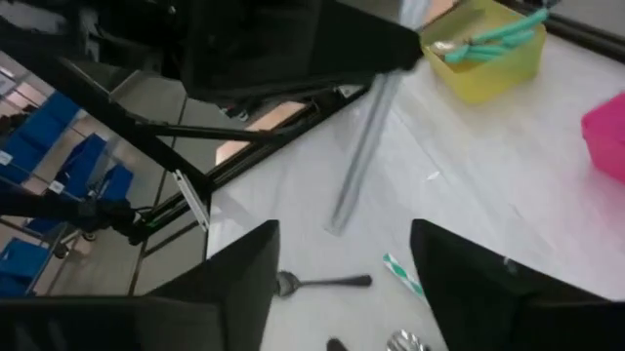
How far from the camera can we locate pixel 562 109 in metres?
0.411

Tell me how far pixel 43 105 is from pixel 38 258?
1.658 m

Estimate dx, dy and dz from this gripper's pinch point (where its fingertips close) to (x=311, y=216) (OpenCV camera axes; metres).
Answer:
(-0.015, 0.049, 0.435)

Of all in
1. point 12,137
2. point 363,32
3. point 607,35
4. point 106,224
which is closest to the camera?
point 363,32

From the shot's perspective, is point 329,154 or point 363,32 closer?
point 363,32

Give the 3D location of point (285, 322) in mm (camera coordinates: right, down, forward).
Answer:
(-40, 206, 447)

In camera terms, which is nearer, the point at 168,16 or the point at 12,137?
the point at 168,16

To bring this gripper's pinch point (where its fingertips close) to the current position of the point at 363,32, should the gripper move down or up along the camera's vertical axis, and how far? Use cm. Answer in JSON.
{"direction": "up", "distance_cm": 7.0}

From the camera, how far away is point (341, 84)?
0.422ft

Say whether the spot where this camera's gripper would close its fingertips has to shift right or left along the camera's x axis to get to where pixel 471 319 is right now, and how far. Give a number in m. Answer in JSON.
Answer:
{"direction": "right", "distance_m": 0.026}

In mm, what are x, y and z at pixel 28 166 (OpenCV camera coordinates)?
(-2661, -105, 2916)

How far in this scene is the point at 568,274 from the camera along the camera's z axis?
1.008 ft

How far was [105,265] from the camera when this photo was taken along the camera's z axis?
2753 millimetres

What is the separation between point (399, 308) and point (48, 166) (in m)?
4.100

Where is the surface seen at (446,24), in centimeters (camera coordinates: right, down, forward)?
(24.6, -28.3, 58.0)

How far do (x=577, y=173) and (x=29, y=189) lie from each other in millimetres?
3974

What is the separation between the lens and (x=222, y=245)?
630 millimetres

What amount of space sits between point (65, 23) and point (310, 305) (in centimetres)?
42.1

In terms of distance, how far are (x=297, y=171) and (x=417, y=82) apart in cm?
29.0

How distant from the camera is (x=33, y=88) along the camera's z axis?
354.6cm

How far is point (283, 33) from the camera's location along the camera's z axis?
117mm

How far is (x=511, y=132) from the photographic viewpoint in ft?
1.418

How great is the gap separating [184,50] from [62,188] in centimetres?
397.0

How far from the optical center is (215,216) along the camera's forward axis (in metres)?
0.704

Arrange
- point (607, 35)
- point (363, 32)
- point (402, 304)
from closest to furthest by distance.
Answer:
point (363, 32)
point (402, 304)
point (607, 35)

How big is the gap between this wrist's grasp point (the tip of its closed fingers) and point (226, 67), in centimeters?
7.5

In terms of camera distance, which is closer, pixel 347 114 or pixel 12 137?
pixel 347 114
